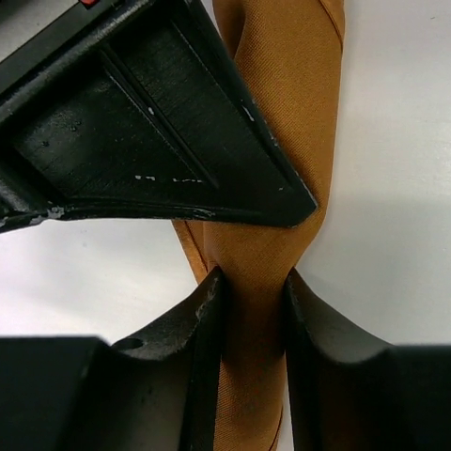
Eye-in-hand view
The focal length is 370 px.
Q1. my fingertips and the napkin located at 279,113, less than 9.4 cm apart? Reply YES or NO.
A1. YES

